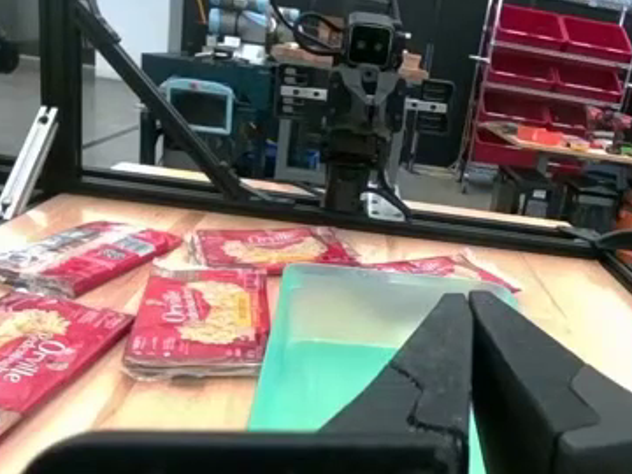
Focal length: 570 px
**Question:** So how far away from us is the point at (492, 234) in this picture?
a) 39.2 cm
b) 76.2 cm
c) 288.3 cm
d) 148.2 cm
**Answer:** b

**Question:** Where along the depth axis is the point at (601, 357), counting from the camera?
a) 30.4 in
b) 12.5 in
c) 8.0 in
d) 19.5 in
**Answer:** d

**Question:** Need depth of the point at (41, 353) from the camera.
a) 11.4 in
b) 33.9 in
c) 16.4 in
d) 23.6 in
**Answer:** c

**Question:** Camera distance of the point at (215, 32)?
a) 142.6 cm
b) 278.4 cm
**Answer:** b

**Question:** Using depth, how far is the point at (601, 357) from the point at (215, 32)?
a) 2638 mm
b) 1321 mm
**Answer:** a

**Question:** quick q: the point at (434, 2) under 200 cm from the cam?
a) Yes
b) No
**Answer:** b

